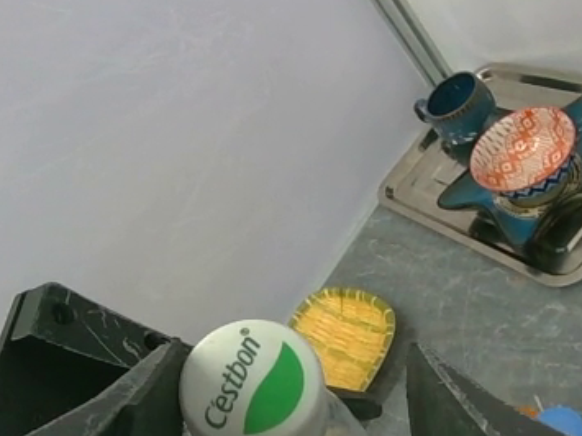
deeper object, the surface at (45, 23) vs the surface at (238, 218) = The surface at (238, 218)
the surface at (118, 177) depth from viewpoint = 76cm
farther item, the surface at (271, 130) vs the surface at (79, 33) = The surface at (271, 130)
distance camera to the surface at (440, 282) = 75cm
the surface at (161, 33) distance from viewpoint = 76cm
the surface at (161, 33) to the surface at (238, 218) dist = 25cm
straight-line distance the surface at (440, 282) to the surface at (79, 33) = 49cm
